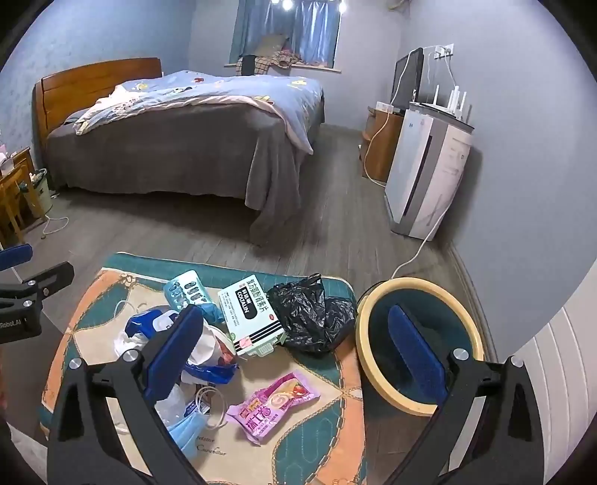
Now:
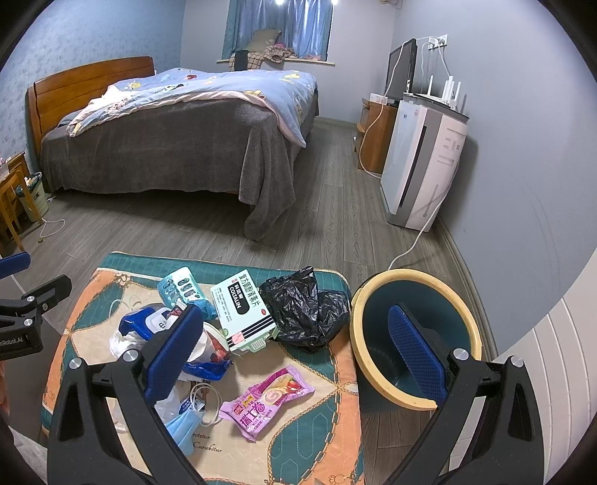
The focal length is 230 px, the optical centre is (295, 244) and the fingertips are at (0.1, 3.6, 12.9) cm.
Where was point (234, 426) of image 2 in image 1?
[239, 430]
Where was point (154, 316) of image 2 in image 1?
[162, 318]
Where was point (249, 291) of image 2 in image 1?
[256, 296]
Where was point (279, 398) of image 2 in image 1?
[285, 403]
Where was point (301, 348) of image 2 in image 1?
[308, 354]
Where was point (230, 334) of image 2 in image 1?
[237, 339]
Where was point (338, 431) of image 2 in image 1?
[342, 435]
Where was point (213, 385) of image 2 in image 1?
[219, 389]
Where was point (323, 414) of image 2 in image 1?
[328, 419]
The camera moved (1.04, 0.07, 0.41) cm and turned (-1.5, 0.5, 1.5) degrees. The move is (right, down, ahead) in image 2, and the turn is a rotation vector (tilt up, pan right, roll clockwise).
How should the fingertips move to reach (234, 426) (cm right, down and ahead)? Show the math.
In image 1: (239, 430)
Lens distortion: too large to triangulate
Depth by eye: about 21.1 cm
Right of the camera: about -7.6 cm
Down from the camera: about 22.7 cm
From the fingertips = (right, down, depth) - fingertips = (-7.6, 22.7, 21.1) - (0.1, 3.6, 12.9) = (-7.7, 19.1, 8.2) cm
Between the fingers? no
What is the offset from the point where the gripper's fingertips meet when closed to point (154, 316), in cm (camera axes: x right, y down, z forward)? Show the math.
In image 1: (162, 318)
Lens distortion: too large to triangulate
Depth by eye: about 24.5 cm
Right of the camera: about -18.2 cm
Down from the camera: about 9.4 cm
From the fingertips = (right, down, depth) - fingertips = (-18.2, 9.4, 24.5) - (0.1, 3.6, 12.9) = (-18.3, 5.8, 11.6) cm
Between the fingers? no
